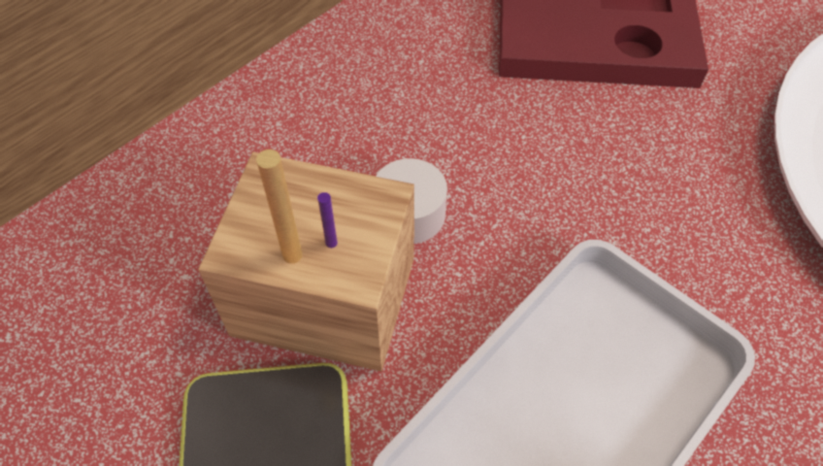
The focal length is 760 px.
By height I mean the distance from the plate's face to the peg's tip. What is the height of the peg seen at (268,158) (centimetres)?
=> 7
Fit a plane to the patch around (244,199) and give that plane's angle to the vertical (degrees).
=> 90
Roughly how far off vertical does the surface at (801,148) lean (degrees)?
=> 73
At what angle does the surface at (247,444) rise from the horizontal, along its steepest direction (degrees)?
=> 0
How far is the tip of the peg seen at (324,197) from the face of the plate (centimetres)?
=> 3
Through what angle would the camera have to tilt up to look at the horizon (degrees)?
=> 57
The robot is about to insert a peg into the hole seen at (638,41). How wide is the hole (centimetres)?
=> 3
